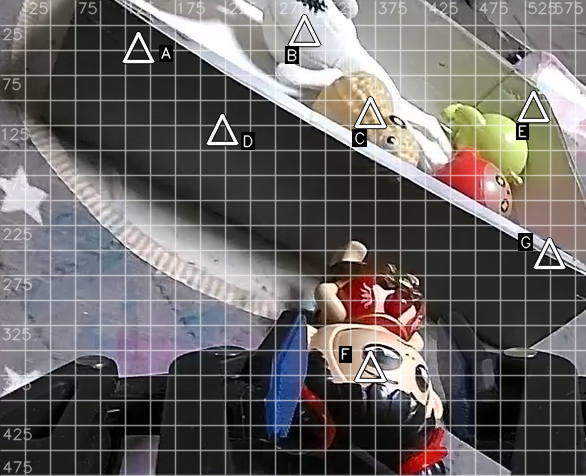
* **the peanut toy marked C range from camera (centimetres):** 29.6
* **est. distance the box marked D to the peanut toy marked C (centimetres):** 9.6
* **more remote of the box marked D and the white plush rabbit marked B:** white plush rabbit
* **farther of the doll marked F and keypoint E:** keypoint E
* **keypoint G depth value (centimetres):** 26.1
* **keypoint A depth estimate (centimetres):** 20.6
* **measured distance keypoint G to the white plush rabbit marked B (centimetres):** 17.5
